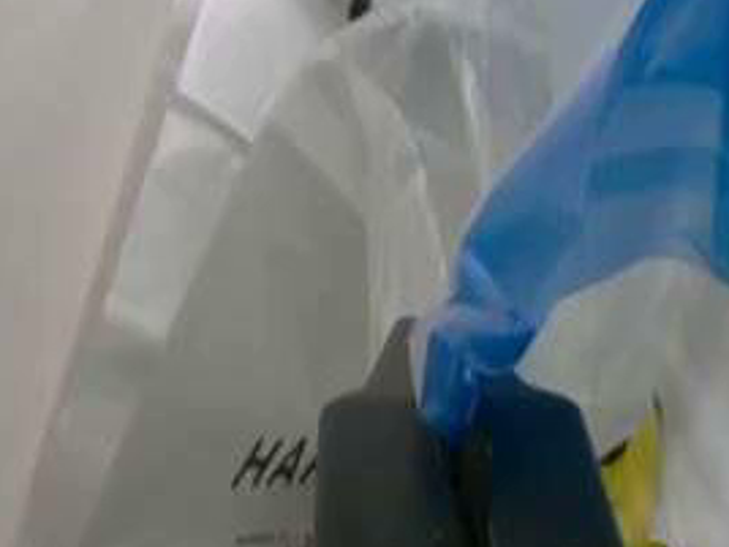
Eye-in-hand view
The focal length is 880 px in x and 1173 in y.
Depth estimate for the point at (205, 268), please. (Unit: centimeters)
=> It's about 35.5 cm away.
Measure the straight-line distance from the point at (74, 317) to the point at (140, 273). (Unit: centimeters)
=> I'd say 5.9 cm.
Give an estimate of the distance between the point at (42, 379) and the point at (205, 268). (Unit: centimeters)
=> About 10.8 cm.
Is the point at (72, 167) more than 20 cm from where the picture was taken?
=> Yes.
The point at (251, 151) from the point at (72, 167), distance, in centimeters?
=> About 8.7 cm.
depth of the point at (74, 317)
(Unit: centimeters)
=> Depth: 40.0 cm.
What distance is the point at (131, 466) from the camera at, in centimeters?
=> Somewhere near 37.2 cm.
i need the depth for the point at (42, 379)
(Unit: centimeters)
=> Roughly 40.7 cm.
